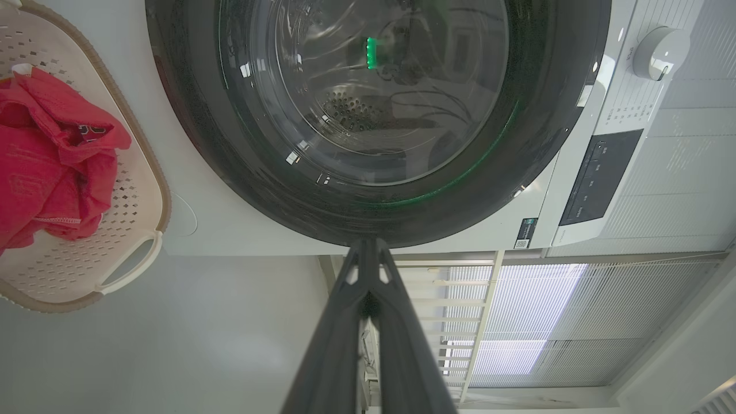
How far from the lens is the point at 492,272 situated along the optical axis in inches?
66.52

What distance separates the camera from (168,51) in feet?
1.066

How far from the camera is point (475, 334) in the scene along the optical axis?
2079mm

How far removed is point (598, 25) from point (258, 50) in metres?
0.407

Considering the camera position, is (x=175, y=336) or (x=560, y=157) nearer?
(x=560, y=157)

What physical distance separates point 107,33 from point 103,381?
551 millimetres

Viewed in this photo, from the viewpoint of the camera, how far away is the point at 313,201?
1.439ft

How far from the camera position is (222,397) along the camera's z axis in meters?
0.783

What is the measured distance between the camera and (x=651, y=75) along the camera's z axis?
0.358 metres

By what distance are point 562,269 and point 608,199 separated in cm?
143.2

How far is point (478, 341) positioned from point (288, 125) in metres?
2.172

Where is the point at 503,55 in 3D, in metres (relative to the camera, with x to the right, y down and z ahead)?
(0.168, -0.207, 0.343)

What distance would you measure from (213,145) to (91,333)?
15.23 inches

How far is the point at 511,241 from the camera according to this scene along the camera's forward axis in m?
0.503

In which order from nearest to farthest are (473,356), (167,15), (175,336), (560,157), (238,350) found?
(167,15) → (560,157) → (175,336) → (238,350) → (473,356)

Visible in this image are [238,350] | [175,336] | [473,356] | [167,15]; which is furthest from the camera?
[473,356]

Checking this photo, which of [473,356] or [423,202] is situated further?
[473,356]

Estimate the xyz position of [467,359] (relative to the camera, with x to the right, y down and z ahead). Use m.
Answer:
(0.789, 1.127, 2.232)

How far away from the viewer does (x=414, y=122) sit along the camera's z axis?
42.5 cm

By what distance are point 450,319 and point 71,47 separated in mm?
2167

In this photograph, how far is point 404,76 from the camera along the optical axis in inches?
15.79

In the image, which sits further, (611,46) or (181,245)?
(181,245)

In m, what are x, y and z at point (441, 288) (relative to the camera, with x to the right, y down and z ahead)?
(0.488, 0.462, 1.879)
